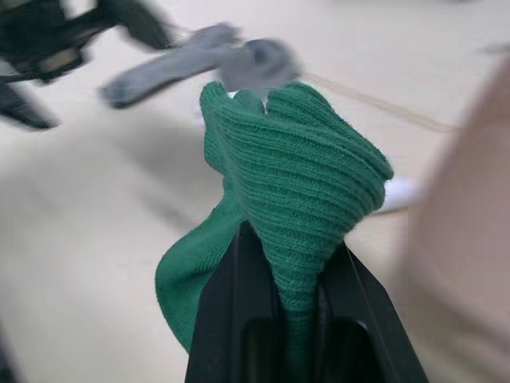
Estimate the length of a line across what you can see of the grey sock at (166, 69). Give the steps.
Physical size ≈ 21.9 cm
Edges: (106, 100), (236, 34)
Apparent size = √((236 − 106)² + (100 − 34)²) = 146 px
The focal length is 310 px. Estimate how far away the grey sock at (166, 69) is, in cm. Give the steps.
Distance = focal length × physical size ÷ apparent size = 310 × 21.9 ÷ 146 = 46.5 cm
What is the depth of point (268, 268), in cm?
6.4
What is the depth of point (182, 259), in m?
0.103
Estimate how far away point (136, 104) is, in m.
0.424
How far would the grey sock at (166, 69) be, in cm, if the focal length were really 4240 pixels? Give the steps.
Distance = focal length × physical size ÷ apparent size = 4240 × 21.9 ÷ 146 = 636.0 cm
